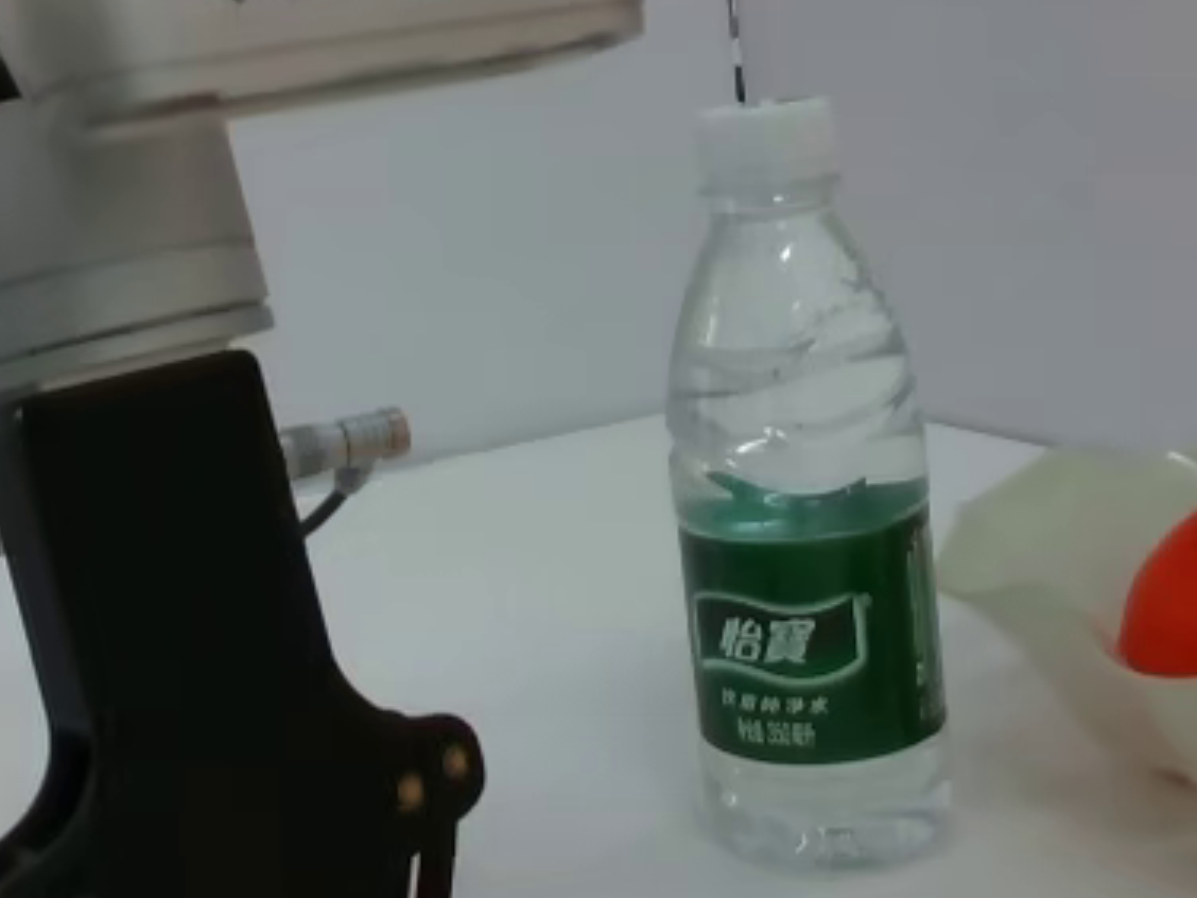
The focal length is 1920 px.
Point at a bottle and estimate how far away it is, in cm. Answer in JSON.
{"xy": [797, 463], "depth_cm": 42.9}
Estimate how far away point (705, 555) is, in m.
0.445
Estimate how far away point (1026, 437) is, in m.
0.848
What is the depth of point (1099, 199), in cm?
77.2
